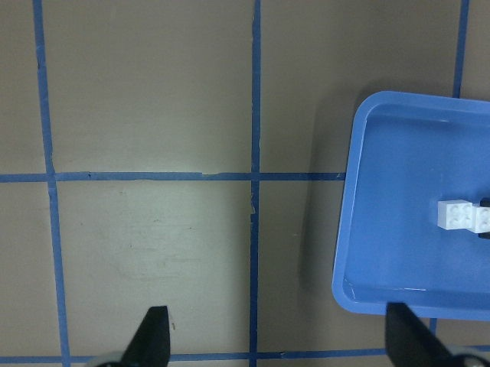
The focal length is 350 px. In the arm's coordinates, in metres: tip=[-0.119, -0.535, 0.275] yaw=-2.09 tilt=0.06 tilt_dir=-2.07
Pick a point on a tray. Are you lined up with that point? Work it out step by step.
Tray: at (398, 191)
Spot straight below the gripper: (246, 206)
Error right in the image ≈ 0.189 m
Error up in the image ≈ 0.014 m
Image right, in the arm's axes = (cos(yaw), sin(yaw)) = (cos(-2.09), sin(-2.09)) = (-0.496, -0.868)
Image up, in the arm's axes = (-sin(yaw), cos(yaw)) = (0.868, -0.496)
Move = error right · image right + error up · image up = 0.189 · (-0.496, -0.868) + 0.014 · (0.868, -0.496) = (-0.082, -0.171) m
Target = tip + move = (-0.119, -0.535) + (-0.082, -0.171) = (-0.201, -0.706) m
Distance to move = √((-0.082)² + (-0.171)²) = 0.190 m
Lined up (within 0.02 m)? 0.190 ≥ 0.02, so no
